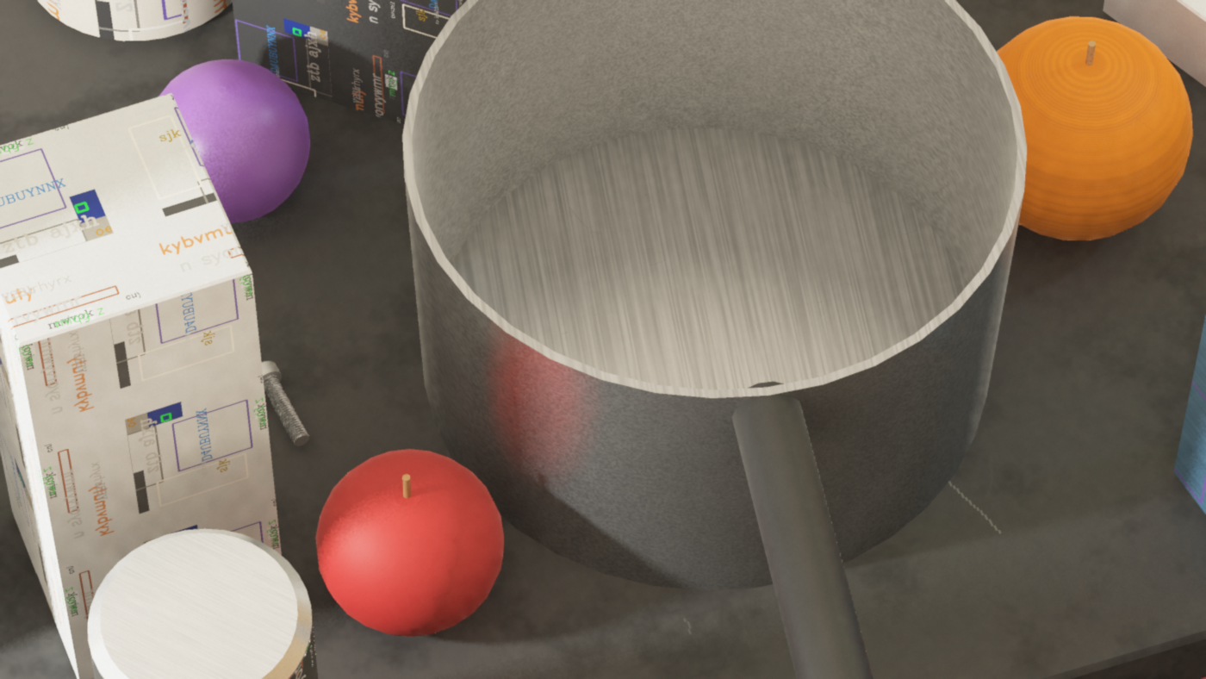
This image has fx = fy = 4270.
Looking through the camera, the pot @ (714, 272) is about 1.5 metres away.
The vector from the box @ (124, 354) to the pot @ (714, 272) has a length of 0.3 metres.
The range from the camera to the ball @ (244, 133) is 1.4 metres.
